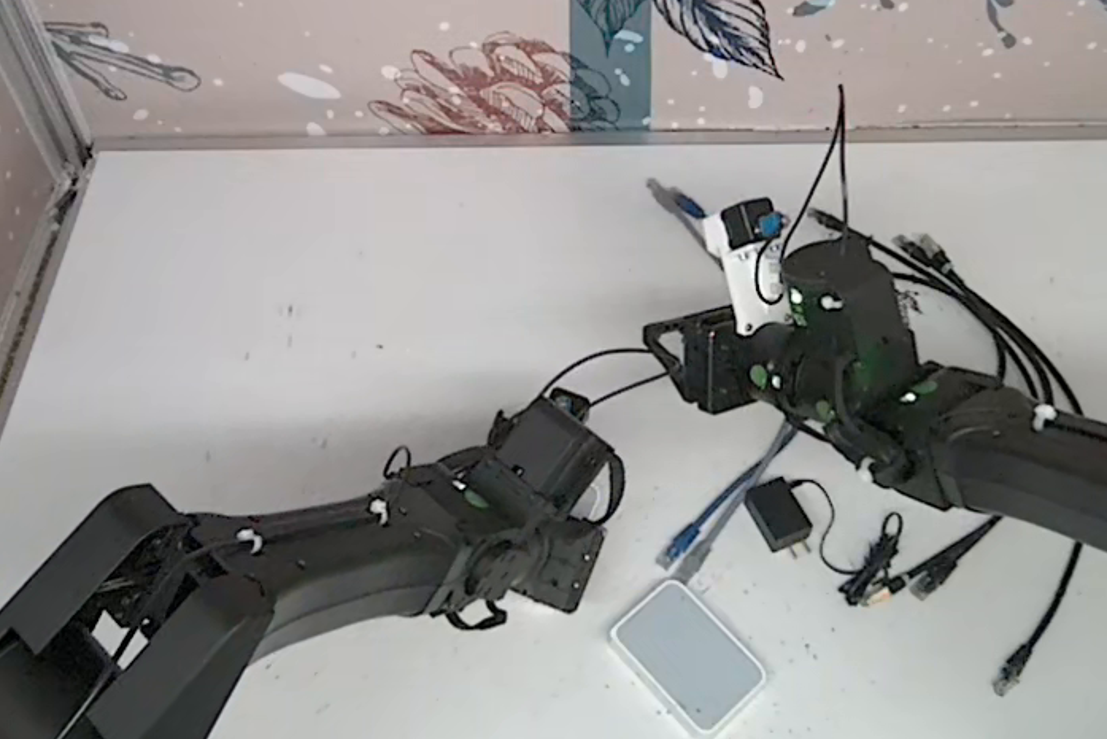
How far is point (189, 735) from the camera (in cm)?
47.8
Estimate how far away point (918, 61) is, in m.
1.234
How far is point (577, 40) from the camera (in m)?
1.215
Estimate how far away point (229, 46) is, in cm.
120.5
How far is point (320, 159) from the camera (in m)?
1.282
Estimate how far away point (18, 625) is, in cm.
48.3
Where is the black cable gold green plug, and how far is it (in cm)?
(910, 247), 114.2 cm
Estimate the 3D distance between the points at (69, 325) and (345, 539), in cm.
65.7
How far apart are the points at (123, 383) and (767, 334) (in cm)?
60.4
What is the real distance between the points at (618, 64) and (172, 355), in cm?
54.2
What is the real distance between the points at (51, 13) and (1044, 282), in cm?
102.2
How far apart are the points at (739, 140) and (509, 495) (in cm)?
66.2
